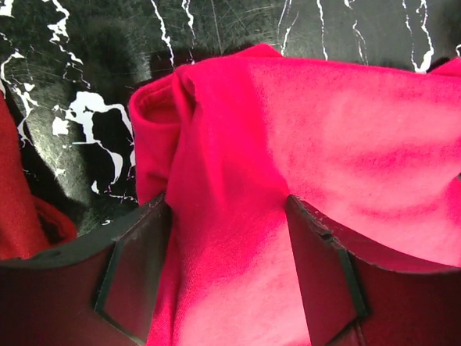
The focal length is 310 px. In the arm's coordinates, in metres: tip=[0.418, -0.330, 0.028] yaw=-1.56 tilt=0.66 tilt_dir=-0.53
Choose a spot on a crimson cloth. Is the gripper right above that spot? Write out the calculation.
Crimson cloth: at (244, 130)
Where the gripper would land: (227, 200)
Error right in the picture ~ 0.003 m
Error up in the picture ~ 0.036 m
Picture right, in the arm's axes = (cos(yaw), sin(yaw)) = (cos(-1.56), sin(-1.56)) = (0.011, -1.000)
Picture up, in the arm's axes = (-sin(yaw), cos(yaw)) = (1.000, 0.011)
Move = error right * picture right + error up * picture up = 0.003 * (0.011, -1.000) + 0.036 * (1.000, 0.011) = (0.036, -0.003) m
Goal = tip + move = (0.418, -0.330) + (0.036, -0.003) = (0.454, -0.333) m
Length of the move = sqrt(0.036**2 + (-0.003)**2) = 0.036 m
Lined up (within 0.02 m)? 0.036 >= 0.02, so no
